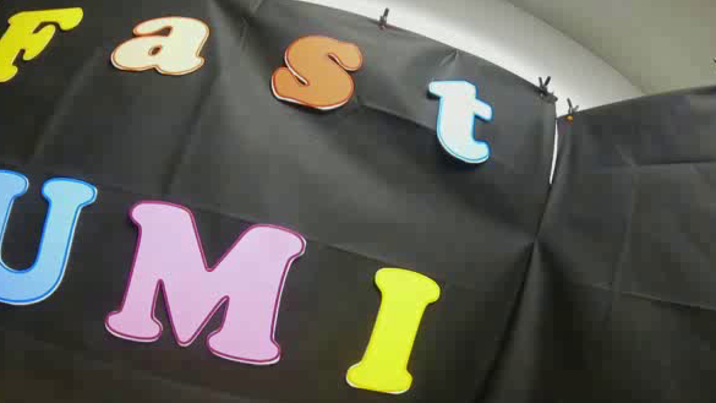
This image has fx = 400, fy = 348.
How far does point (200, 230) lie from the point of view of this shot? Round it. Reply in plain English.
0.73 m from the camera.

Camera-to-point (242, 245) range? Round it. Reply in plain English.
About 0.75 m.

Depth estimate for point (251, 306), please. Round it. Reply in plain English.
I'd estimate 0.72 m.

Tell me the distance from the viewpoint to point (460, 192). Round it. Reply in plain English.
Roughly 0.94 m from the viewpoint.

